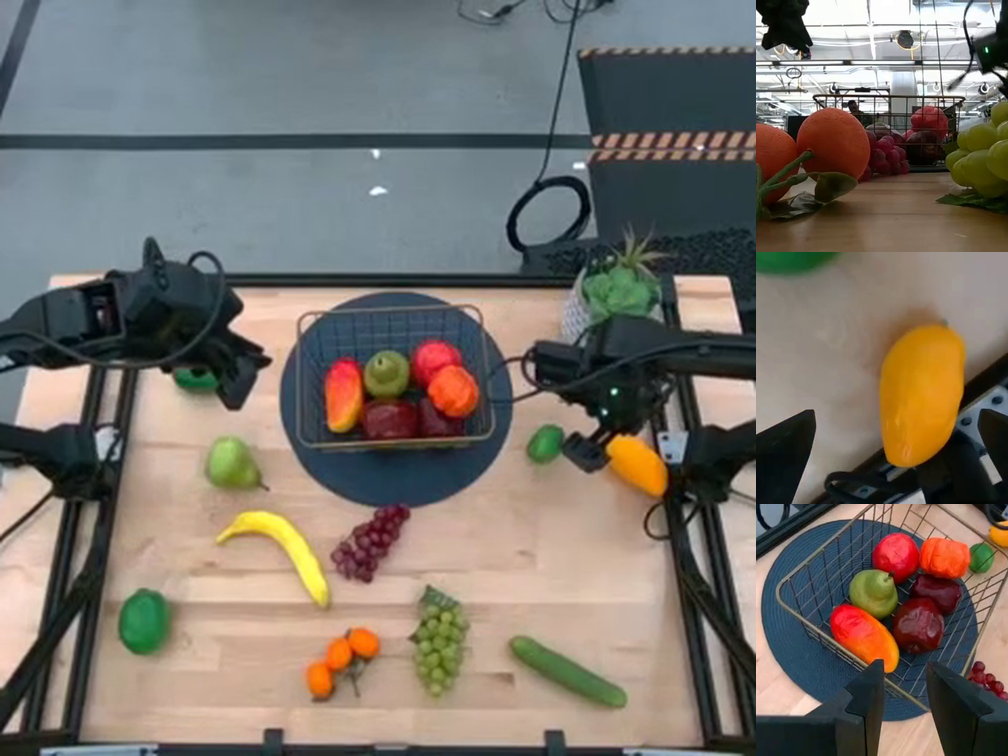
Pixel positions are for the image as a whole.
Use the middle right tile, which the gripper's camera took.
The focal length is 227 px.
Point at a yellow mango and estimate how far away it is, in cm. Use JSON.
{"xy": [920, 392], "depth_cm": 14.5}
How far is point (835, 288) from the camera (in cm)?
14.6
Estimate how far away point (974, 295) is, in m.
0.157
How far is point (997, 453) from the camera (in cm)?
9.2
